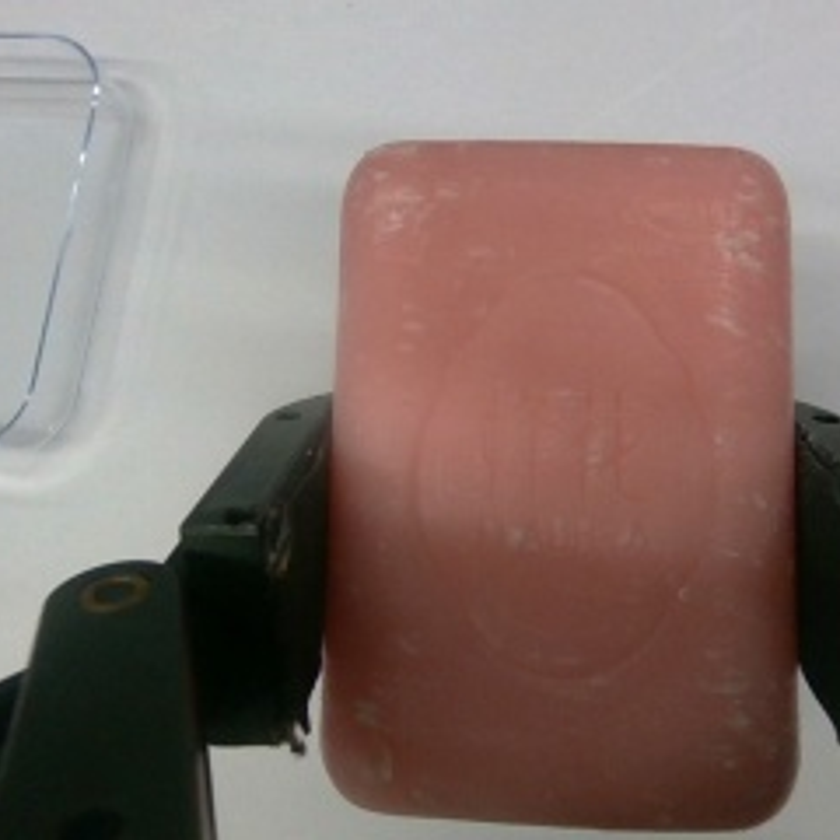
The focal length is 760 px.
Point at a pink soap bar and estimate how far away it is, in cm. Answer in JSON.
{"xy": [561, 691], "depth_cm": 7.9}
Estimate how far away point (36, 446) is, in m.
0.243
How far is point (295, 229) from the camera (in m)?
0.244
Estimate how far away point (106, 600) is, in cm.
6.4
